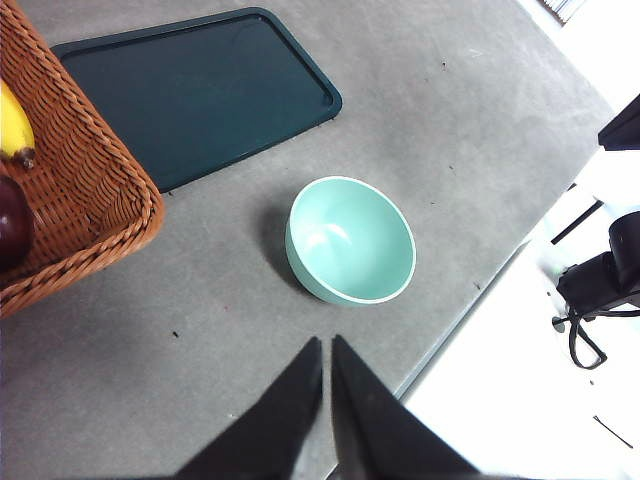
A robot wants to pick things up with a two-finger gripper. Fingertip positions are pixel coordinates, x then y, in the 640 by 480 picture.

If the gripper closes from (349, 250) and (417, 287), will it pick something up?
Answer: Yes

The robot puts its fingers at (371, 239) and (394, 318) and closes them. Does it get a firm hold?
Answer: No

